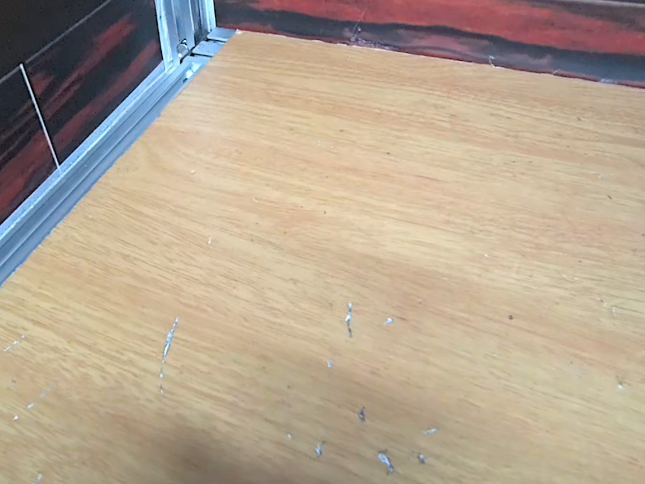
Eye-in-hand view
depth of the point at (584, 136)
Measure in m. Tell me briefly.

From the lens, the point at (584, 136) is about 0.344 m away.

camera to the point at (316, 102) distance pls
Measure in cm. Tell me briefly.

The camera is separated from the point at (316, 102) by 35.5 cm.

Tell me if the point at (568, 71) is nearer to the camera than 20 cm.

nope

